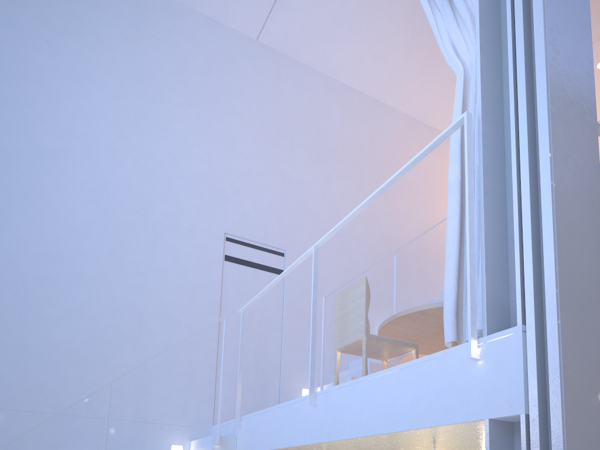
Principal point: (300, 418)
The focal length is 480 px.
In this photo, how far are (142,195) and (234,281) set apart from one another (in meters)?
0.61

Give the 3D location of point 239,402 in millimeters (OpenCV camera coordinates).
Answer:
(-266, -73, 2111)

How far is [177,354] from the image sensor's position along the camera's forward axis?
244cm

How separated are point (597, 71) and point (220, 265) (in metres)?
2.68

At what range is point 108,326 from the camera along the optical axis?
2.29 metres

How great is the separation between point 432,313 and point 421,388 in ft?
2.32

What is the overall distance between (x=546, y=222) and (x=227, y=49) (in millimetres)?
2759

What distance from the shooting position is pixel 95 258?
230cm

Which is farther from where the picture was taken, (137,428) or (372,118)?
(372,118)

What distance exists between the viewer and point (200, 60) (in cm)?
269

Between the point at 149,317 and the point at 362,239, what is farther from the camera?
the point at 362,239

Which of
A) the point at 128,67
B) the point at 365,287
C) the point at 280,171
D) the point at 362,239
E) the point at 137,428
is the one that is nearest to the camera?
the point at 365,287

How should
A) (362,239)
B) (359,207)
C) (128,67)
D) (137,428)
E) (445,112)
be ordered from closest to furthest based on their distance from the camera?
(359,207) → (137,428) → (128,67) → (362,239) → (445,112)

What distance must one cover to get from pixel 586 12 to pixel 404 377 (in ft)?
2.67

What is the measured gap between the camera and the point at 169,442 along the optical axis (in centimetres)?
237

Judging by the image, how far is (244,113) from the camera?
278 centimetres

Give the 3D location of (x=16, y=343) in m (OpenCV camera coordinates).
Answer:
(-1.24, -0.33, 2.11)

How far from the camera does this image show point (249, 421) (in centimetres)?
202

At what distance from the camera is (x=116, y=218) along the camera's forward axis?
237 cm

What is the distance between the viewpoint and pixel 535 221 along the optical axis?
89cm

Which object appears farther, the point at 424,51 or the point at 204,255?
the point at 424,51

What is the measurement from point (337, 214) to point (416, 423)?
2.31 m

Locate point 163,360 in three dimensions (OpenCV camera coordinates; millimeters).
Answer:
(-678, -293, 2401)
